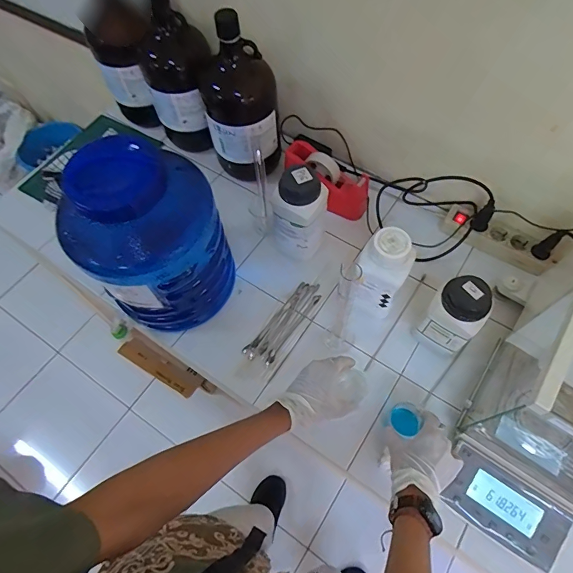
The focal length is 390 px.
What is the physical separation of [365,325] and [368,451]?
237 millimetres

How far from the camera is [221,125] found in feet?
2.696

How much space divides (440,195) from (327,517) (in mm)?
1075

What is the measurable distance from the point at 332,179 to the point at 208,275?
1.206 ft

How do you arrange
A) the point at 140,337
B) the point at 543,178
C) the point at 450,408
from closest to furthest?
the point at 450,408
the point at 543,178
the point at 140,337

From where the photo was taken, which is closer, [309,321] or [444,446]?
[444,446]

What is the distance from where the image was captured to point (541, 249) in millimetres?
777

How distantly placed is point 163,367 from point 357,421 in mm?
845

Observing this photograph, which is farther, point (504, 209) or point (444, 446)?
point (504, 209)

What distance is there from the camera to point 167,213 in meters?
0.584

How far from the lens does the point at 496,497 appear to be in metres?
0.596

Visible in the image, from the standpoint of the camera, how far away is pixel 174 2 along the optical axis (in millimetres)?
868

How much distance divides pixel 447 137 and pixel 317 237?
13.46 inches

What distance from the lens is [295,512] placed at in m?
1.303

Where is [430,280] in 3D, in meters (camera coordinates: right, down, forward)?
(0.302, -0.011, 0.810)

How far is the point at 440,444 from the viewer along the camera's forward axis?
54.1 cm

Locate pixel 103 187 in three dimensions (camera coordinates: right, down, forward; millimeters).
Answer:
(-243, -131, 529)

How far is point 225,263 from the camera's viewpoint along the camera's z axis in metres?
0.749

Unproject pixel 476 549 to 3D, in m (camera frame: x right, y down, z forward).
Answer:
(0.578, 0.802, 1.153)

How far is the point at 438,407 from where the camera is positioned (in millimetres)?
694

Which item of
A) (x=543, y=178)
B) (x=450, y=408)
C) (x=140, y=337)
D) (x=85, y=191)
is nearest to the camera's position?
(x=85, y=191)

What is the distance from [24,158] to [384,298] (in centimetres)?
185.4

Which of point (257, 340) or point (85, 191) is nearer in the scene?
point (85, 191)
